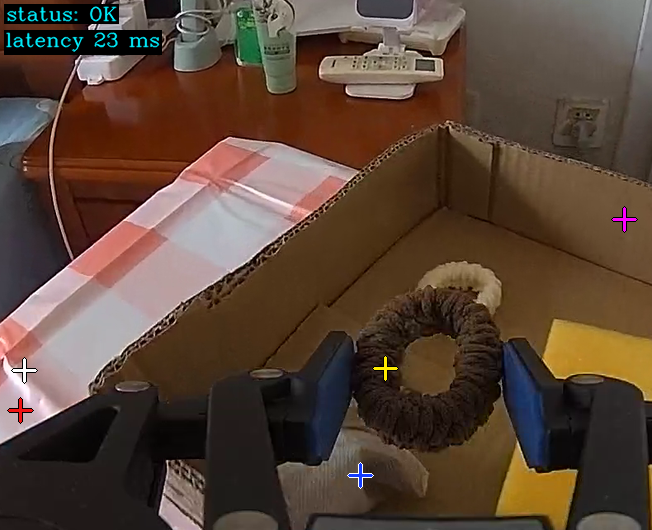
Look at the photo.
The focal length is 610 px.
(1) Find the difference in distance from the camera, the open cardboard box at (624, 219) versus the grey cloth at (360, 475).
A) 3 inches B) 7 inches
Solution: A
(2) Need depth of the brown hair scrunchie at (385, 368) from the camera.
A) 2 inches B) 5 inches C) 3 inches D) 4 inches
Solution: B
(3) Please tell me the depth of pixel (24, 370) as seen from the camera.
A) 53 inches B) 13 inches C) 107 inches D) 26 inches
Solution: B
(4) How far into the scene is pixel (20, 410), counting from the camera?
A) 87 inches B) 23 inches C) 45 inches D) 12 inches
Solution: D
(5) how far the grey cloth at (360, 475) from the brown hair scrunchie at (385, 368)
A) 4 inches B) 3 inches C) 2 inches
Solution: A
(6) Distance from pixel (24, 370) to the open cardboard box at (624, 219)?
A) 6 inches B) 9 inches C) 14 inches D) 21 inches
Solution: C
